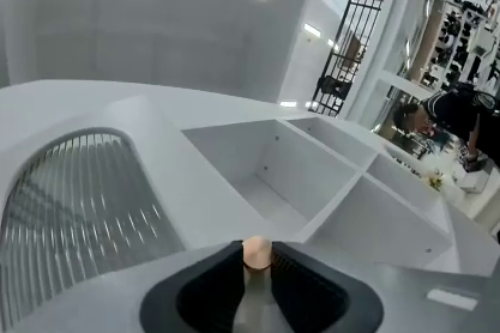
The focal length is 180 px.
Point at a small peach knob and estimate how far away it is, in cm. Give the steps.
Location: (255, 250)
Endpoints: (257, 236), (257, 270)
Apparent size = 270 - 236 = 34 px
Actual size ≈ 1.7 cm
Distance = focal length * actual size / apparent size = 180 * 1.7 / 34 = 9.0 cm
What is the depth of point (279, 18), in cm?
447.2
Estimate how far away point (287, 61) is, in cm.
550.0
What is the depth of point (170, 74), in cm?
406.8
